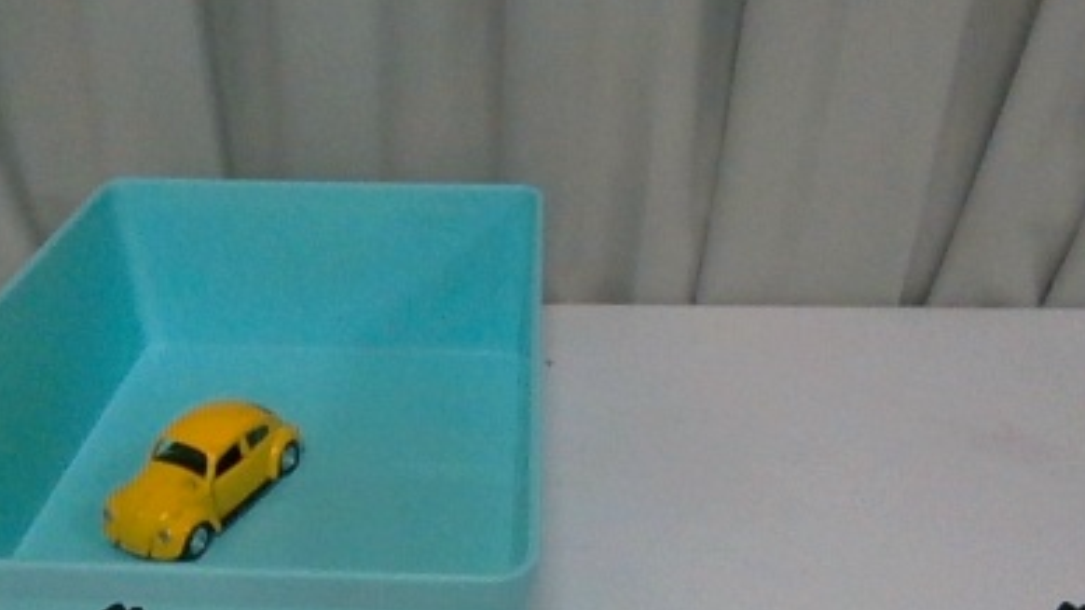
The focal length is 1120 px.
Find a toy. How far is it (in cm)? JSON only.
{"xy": [219, 454], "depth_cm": 48.8}
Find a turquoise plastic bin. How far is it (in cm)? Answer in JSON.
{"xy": [199, 272], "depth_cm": 61.7}
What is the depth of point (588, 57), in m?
0.596
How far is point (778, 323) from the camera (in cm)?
71.6
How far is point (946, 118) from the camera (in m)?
0.625
